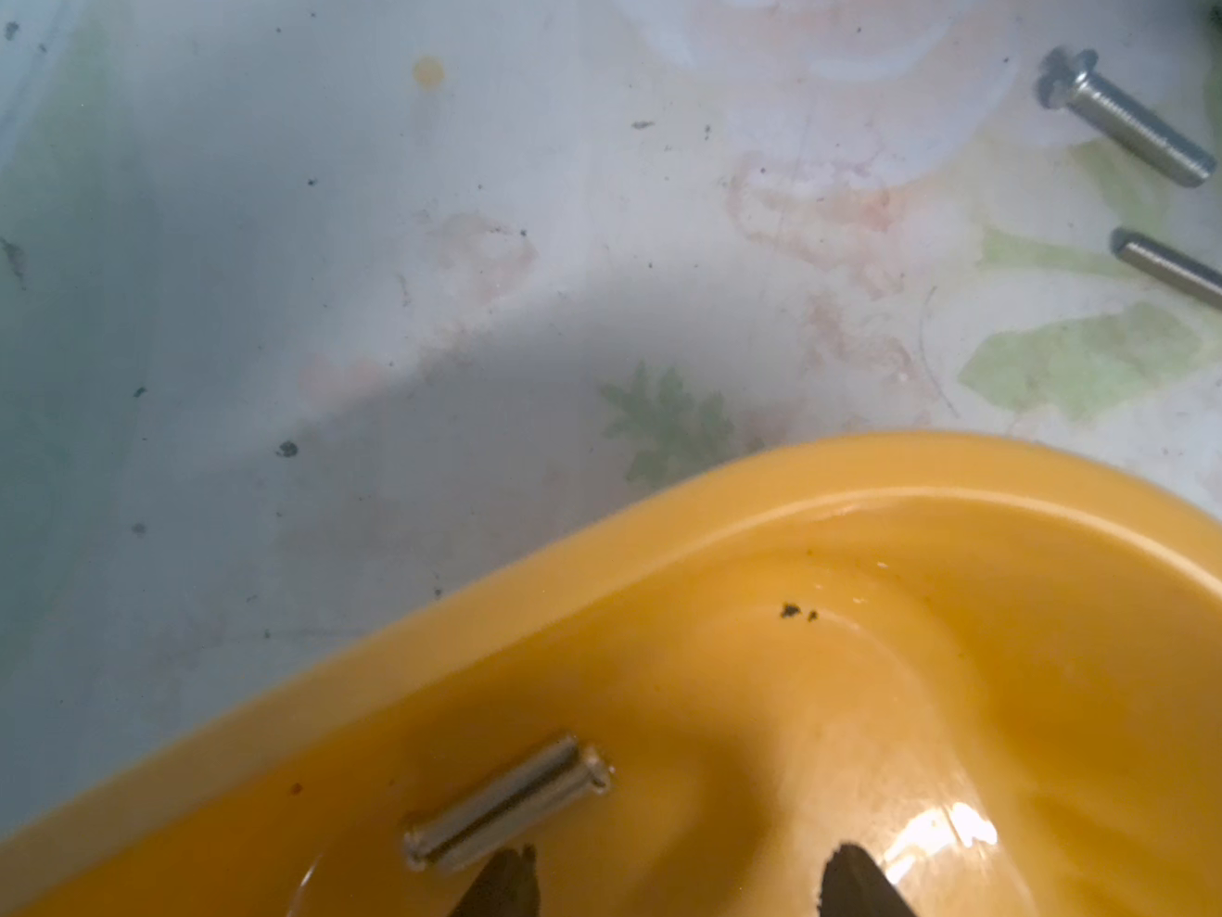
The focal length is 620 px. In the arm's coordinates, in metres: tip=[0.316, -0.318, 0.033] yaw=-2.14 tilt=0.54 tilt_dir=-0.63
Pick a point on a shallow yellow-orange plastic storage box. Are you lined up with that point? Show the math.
Shallow yellow-orange plastic storage box: pixel (935, 651)
Spot straight below the gripper: (674, 811)
Gap right in the image ≈ 0.046 m
Gap up in the image ≈ 0.027 m
Image right, in the arm's axes = (cos(yaw), sin(yaw)) = (cos(-2.14), sin(-2.14)) = (-0.539, -0.842)
Image up, in the arm's axes = (-sin(yaw), cos(yaw)) = (0.842, -0.539)
Move = gap right · image right + gap up · image up = 0.046 · (-0.539, -0.842) + 0.027 · (0.842, -0.539) = (-0.002, -0.053) m
Target = tip + move = (0.316, -0.318) + (-0.002, -0.053) = (0.314, -0.371) m
Length of the move = √((-0.002)² + (-0.053)²) = 0.053 m
Lined up (within 0.02 m)? 0.053 ≥ 0.02, so no
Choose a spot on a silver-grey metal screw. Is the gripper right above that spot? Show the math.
Silver-grey metal screw: pixel (1071, 86)
Spot straight below the gripper: (674, 811)
Gap right in the image ≈ 0.076 m
Gap up in the image ≈ 0.126 m
Image right, in the arm's axes = (cos(yaw), sin(yaw)) = (cos(-2.14), sin(-2.14)) = (-0.539, -0.842)
Image up, in the arm's axes = (-sin(yaw), cos(yaw)) = (0.842, -0.539)
Move = gap right · image right + gap up · image up = 0.076 · (-0.539, -0.842) + 0.126 · (0.842, -0.539) = (0.065, -0.132) m
Target = tip + move = (0.316, -0.318) + (0.065, -0.132) = (0.381, -0.450) m
Length of the move = √(0.065² + (-0.132)²) = 0.147 m
Lined up (within 0.02 m)? 0.147 ≥ 0.02, so no
